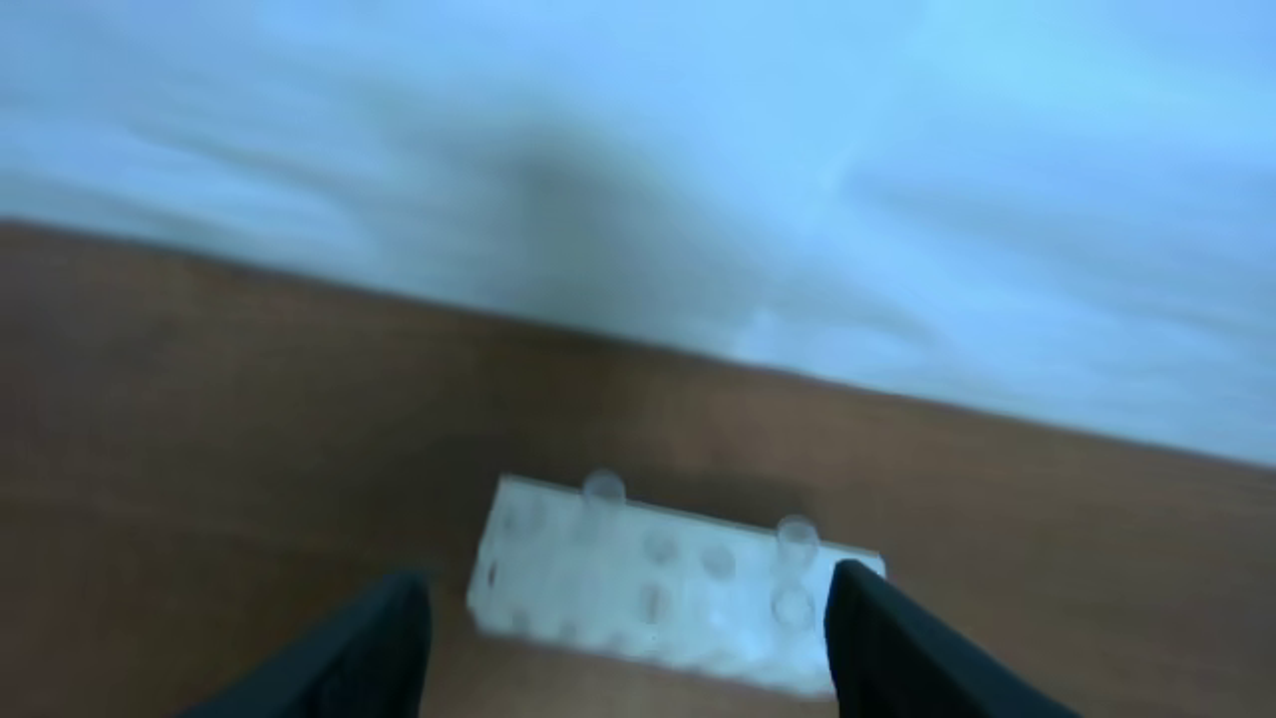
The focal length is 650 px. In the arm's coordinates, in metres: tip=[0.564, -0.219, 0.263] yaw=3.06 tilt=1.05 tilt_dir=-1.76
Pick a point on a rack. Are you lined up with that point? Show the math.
Rack: pixel (696, 597)
Spot straight below the gripper: (545, 716)
Error right in the picture ≈ 0.056 m
Error up in the picture ≈ 0.044 m
Picture right, in the arm's axes = (cos(yaw), sin(yaw)) = (cos(3.06), sin(3.06)) = (-0.997, 0.082)
Picture up, in the arm's axes = (-sin(yaw), cos(yaw)) = (-0.082, -0.997)
Move = error right * picture right + error up * picture up = 0.056 * (-0.997, 0.082) + 0.044 * (-0.082, -0.997) = (-0.059, -0.039) m
New position = tip + move = (0.564, -0.219) + (-0.059, -0.039) = (0.505, -0.258) m
Distance to move = sqrt((-0.059)^2 + (-0.039)^2) = 0.071 m
Lined up (within 0.02 m)? 0.071 >= 0.02, so no
